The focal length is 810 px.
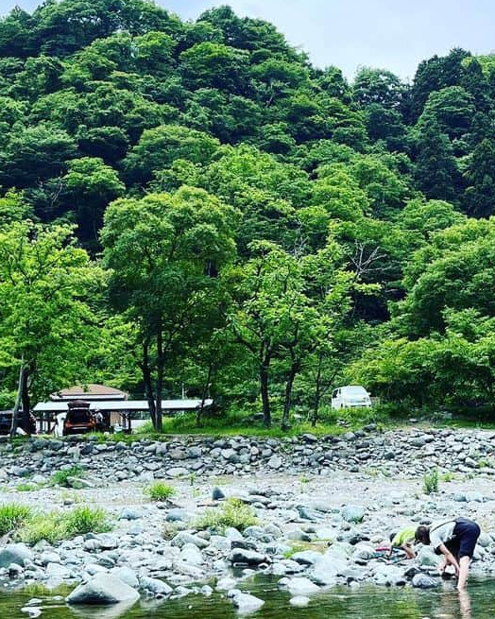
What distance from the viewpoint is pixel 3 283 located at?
110ft

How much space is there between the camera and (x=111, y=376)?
177ft

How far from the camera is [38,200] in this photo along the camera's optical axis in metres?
68.9

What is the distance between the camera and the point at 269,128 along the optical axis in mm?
80518

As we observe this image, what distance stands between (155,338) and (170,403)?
16539 millimetres

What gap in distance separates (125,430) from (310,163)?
141 ft

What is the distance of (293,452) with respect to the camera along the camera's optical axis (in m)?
28.8

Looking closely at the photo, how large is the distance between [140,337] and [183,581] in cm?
2387

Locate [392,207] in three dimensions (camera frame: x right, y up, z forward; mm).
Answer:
(13110, 9102, 73315)

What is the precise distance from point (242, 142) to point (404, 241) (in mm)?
22791

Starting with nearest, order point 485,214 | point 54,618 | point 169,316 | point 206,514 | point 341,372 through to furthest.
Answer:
point 54,618
point 206,514
point 169,316
point 341,372
point 485,214

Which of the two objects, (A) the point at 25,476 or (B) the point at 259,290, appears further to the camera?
(B) the point at 259,290

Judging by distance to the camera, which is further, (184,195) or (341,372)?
(341,372)

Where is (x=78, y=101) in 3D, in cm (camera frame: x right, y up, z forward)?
(-1555, 1910, 7803)

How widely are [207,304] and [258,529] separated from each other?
19.4 metres

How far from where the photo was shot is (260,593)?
9.72 meters

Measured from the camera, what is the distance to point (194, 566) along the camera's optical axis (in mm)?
11312

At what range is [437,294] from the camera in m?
43.1

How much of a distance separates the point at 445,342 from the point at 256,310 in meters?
10.3

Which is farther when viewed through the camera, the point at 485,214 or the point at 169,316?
the point at 485,214

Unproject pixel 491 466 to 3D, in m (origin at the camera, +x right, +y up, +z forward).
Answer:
(7.97, -5.11, 25.64)

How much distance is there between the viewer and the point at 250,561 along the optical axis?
11.6m

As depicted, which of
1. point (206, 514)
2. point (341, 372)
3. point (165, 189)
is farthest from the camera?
point (165, 189)
